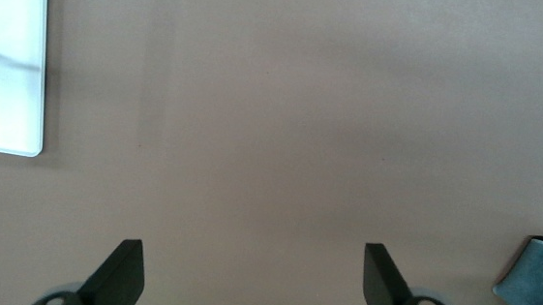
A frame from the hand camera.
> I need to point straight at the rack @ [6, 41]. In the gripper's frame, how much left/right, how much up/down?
The gripper should go 289 mm to the left and 129 mm up.
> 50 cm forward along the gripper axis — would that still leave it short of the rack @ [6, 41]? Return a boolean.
false
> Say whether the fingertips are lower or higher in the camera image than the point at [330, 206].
In the camera image, the fingertips appear lower than the point at [330, 206].
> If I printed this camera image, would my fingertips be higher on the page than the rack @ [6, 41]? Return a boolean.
False.
